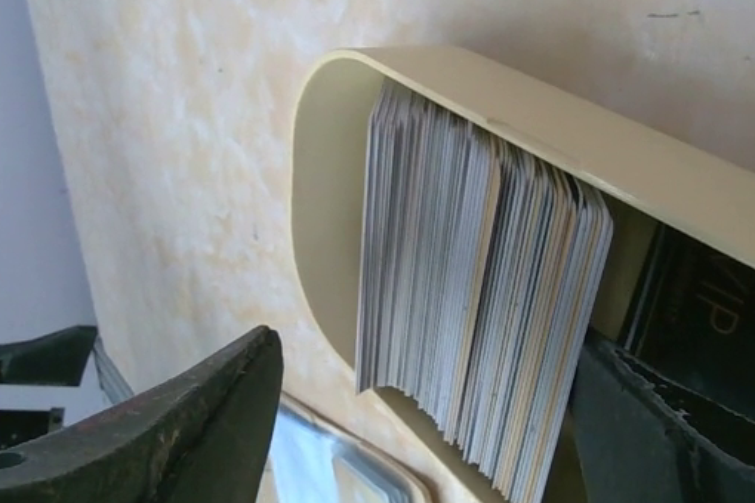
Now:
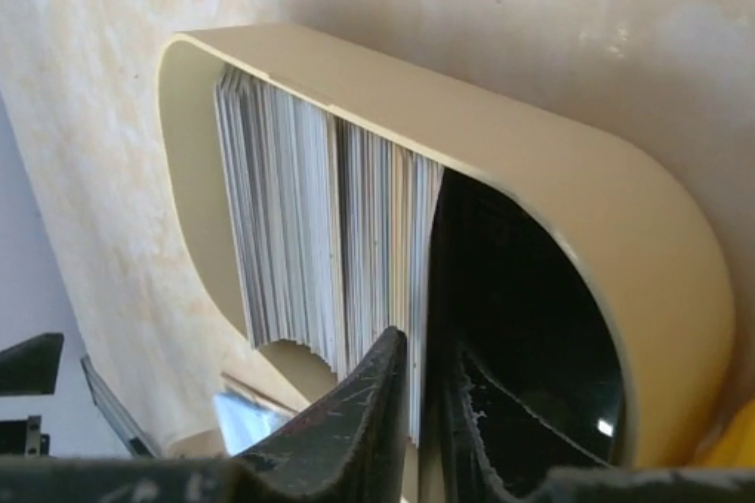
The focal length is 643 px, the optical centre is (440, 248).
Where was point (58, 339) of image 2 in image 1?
[92, 332]
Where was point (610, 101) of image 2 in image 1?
out of view
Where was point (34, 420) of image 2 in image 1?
[57, 413]
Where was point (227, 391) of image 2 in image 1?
[281, 407]
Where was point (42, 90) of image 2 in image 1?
[93, 69]
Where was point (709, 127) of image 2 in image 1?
out of view
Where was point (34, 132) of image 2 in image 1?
[75, 109]
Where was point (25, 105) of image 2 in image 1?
[69, 81]
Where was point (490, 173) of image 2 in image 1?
out of view
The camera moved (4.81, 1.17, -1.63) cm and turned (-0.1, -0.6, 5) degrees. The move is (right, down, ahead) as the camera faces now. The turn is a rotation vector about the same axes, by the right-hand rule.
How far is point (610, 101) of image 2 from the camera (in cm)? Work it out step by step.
Same point in image 1: out of view, so can't triangulate
Depth ≈ 13.5 cm
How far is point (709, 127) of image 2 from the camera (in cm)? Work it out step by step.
Same point in image 1: out of view, so can't triangulate
Depth ≈ 12.0 cm
